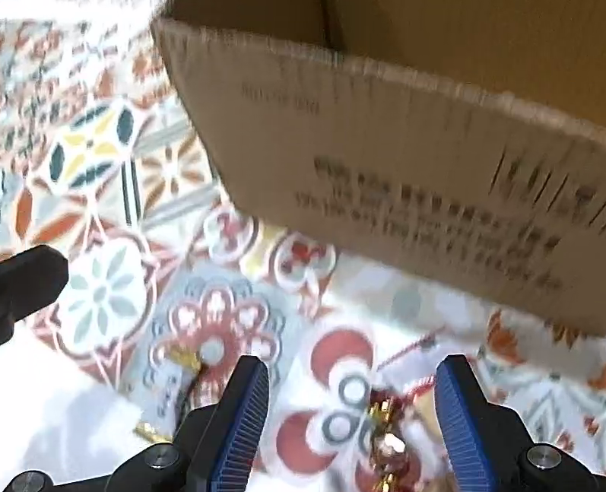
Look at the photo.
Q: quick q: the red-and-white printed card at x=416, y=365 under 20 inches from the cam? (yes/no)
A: Yes.
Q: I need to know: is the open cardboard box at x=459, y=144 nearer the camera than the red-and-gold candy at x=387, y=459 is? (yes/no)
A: Yes.
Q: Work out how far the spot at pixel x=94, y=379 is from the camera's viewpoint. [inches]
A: 10.3
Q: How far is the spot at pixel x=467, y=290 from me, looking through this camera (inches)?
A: 9.4
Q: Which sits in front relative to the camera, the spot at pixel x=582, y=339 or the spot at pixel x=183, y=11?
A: spot at pixel x=183, y=11
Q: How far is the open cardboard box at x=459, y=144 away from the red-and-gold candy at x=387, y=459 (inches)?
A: 6.1
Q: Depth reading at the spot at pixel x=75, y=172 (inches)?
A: 13.3
